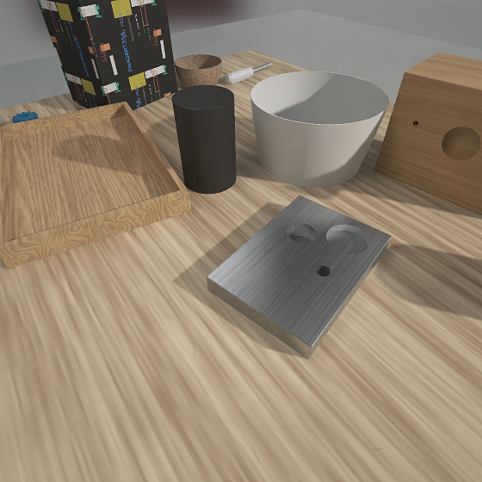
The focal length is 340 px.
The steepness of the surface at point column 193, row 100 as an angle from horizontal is 0°.
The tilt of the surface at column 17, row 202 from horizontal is 0°.
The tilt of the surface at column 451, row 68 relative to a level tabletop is 0°.
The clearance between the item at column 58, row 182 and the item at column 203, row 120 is 1.0 centimetres.
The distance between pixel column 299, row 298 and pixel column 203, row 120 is 17.3 centimetres.
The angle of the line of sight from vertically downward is 46°.
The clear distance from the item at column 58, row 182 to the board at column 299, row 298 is 7.9 centimetres.
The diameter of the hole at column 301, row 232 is 2.4 centimetres.
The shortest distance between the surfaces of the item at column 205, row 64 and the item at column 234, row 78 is 0.9 centimetres.
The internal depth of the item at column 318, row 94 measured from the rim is 7.2 centimetres.
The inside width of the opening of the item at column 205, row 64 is 7.5 centimetres.
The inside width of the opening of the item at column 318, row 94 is 13.7 centimetres.
